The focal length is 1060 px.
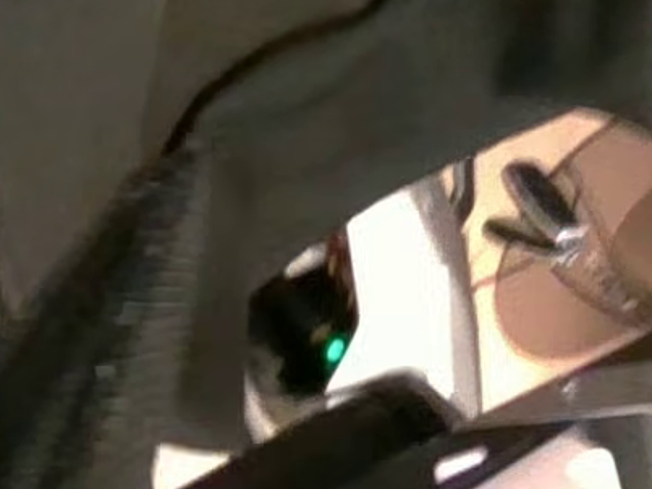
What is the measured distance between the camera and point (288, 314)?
0.895m

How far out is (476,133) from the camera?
285mm

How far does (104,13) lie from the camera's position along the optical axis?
0.154m

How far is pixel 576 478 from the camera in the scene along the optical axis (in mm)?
392

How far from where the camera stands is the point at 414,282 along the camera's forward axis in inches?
32.70

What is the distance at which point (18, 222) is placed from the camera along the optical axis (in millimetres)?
175

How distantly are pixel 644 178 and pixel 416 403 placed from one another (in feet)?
2.984

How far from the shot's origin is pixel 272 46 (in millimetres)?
225

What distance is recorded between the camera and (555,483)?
389 millimetres

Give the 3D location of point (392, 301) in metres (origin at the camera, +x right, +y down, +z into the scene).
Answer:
(0.052, 0.046, 0.842)

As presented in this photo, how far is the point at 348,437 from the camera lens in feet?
1.551

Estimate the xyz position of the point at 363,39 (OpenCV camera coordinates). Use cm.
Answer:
(0.8, -4.5, 23.1)

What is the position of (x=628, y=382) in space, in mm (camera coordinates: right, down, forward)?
(124, 57, 425)

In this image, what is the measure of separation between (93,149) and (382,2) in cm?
8.6
